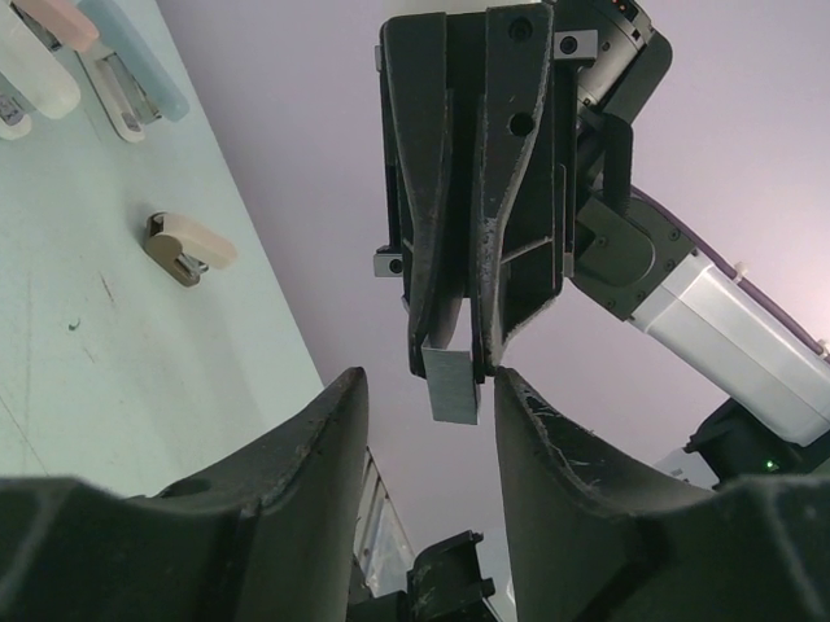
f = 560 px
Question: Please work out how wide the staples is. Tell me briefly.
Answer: 12 millimetres or so.

